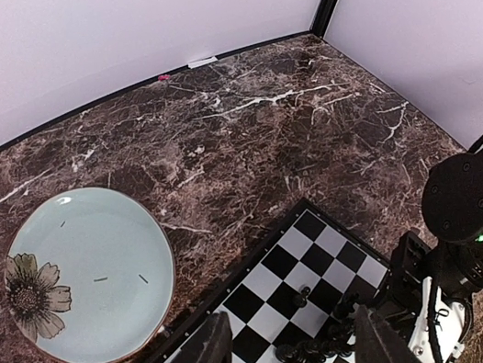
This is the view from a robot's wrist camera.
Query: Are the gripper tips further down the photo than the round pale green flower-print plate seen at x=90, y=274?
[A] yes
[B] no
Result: [A]
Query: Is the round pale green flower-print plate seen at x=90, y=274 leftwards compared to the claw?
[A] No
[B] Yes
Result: [B]
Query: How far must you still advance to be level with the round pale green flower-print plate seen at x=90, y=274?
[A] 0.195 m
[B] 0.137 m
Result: [B]
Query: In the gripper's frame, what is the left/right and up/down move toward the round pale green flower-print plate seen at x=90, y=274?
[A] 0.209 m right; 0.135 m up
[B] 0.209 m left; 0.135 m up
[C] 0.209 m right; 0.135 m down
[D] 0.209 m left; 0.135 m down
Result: [D]
